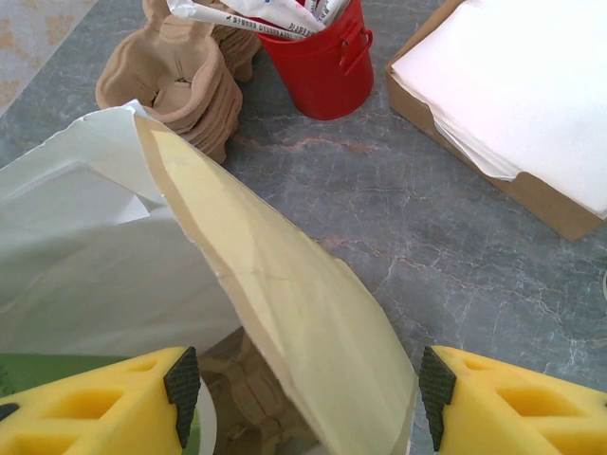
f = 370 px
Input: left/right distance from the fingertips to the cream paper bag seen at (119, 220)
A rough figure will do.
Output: 3 inches left
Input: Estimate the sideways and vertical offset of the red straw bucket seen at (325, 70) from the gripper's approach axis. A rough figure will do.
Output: 1 inch right and 2 inches up
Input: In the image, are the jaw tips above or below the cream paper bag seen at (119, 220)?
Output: below
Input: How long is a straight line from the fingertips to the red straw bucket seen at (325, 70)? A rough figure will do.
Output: 11 inches
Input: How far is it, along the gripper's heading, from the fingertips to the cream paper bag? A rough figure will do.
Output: 3 inches
